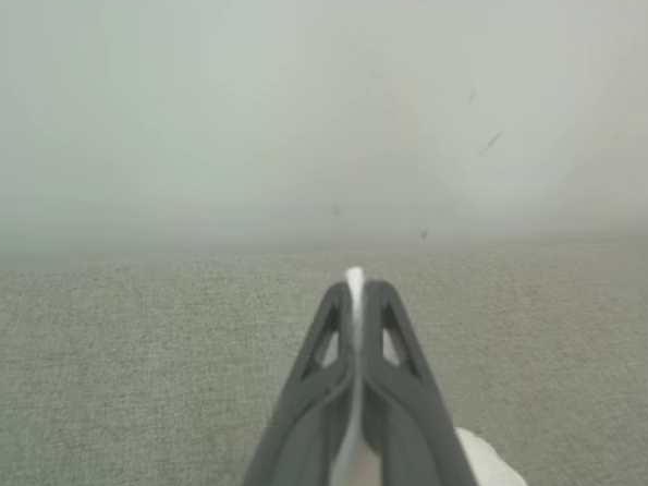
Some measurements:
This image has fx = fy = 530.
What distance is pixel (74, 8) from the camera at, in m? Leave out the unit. 0.32
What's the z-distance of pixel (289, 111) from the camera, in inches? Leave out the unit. 15
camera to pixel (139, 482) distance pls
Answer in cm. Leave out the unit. 17
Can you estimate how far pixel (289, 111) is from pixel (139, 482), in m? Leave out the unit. 0.28
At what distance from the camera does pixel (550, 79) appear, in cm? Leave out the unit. 42
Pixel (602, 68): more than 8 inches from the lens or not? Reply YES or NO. YES
